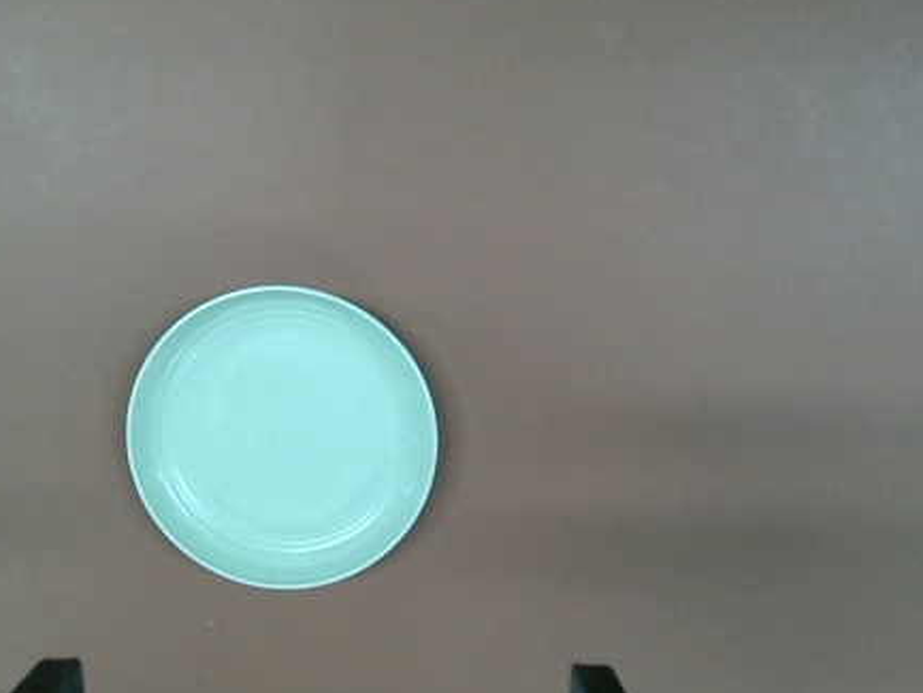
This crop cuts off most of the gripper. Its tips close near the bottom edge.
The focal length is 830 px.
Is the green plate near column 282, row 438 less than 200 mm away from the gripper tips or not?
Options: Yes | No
No
